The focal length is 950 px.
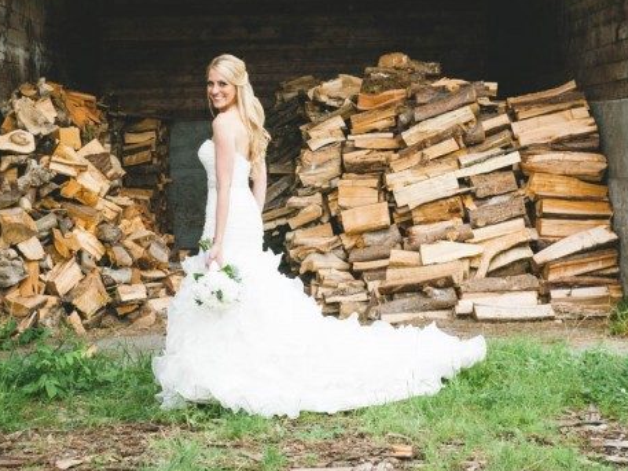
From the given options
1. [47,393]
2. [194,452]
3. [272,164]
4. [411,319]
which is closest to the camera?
[194,452]

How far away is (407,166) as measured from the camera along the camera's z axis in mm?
8699

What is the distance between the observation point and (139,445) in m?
5.07

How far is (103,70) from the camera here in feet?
42.5

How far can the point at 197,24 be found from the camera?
12.8 m

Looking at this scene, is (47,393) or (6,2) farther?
(6,2)

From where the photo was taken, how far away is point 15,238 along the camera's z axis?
8062mm

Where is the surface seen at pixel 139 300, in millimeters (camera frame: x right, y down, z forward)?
(-1573, 582, 8503)

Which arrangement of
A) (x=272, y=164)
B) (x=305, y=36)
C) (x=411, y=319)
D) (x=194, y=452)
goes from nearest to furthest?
(x=194, y=452)
(x=411, y=319)
(x=272, y=164)
(x=305, y=36)

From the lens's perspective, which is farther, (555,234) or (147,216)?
(147,216)

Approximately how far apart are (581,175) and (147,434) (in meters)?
5.03

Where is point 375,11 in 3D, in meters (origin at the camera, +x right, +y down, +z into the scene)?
(0.84, -3.06, 12.90)

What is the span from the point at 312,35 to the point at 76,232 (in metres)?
5.58

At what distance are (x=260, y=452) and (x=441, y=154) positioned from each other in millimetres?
4479

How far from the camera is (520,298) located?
8.25 meters

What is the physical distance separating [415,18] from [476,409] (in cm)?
844

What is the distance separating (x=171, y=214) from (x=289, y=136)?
303 centimetres

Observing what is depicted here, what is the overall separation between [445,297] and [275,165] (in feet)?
10.4

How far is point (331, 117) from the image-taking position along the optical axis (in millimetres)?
9319

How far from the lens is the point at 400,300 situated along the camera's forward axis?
825cm

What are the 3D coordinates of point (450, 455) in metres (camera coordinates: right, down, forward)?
(0.68, 1.09, 4.73)

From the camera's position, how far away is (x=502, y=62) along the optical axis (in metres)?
12.5

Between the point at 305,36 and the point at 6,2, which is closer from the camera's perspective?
the point at 6,2
